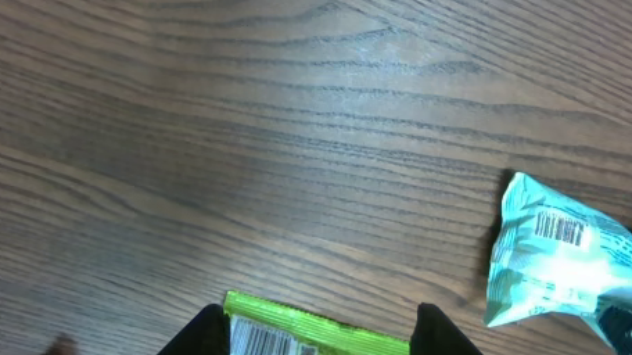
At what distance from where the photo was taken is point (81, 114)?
222mm

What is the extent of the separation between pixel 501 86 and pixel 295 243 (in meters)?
0.14

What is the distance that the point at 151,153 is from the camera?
0.755 feet

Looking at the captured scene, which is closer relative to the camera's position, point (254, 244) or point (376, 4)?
point (376, 4)

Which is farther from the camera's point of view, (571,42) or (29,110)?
(571,42)

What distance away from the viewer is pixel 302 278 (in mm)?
256

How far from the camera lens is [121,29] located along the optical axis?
21.5cm

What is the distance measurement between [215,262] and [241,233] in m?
0.02

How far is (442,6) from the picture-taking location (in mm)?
231

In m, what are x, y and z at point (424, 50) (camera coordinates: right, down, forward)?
(0.057, -0.067, 0.235)

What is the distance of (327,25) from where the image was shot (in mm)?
226

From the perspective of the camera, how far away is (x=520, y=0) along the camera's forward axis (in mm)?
236

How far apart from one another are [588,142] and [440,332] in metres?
0.23

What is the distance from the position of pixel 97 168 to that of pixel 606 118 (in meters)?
0.28

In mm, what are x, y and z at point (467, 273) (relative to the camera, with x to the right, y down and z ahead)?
(90, 57, 269)

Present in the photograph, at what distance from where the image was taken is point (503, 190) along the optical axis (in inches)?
10.20

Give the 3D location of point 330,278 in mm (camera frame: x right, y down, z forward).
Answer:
(8, 57, 258)

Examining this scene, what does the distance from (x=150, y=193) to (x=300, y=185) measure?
0.08 meters

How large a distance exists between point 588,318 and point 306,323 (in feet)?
0.53

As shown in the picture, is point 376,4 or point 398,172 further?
point 398,172

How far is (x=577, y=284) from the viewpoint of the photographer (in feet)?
0.80
